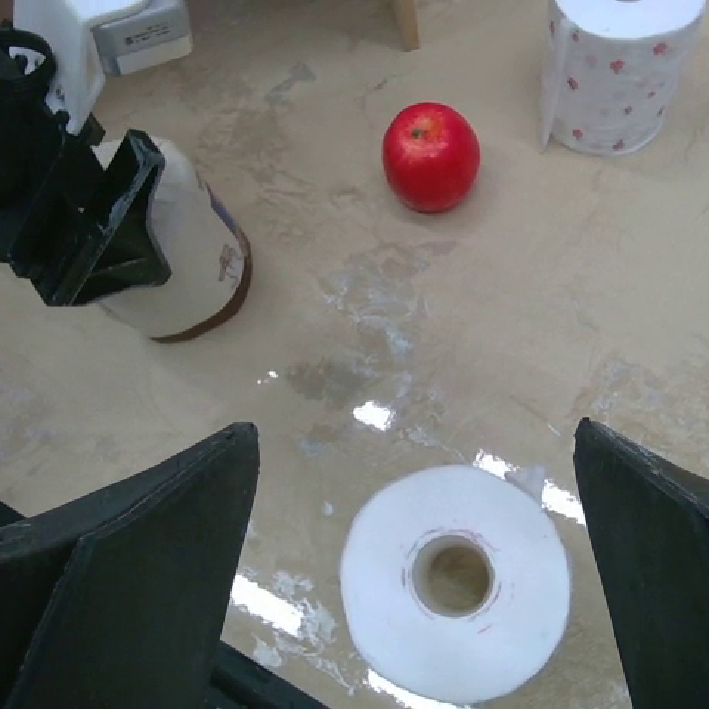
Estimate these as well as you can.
so is the bare white roll at (458, 653) left of the tool tip or what
A) No
B) Yes
-> A) No
hand lined up w/ the red apple to within 4 centimeters?
A) Yes
B) No
-> B) No
tcp to the red apple along the approach axis, how far
A) 110.2 centimeters
B) 58.6 centimeters
C) 207.5 centimeters
D) 31.1 centimeters
-> D) 31.1 centimeters
Find the depth of the bare white roll at (458, 653).
A) 3.4 centimeters
B) 26.3 centimeters
C) 6.8 centimeters
D) 13.4 centimeters
-> B) 26.3 centimeters
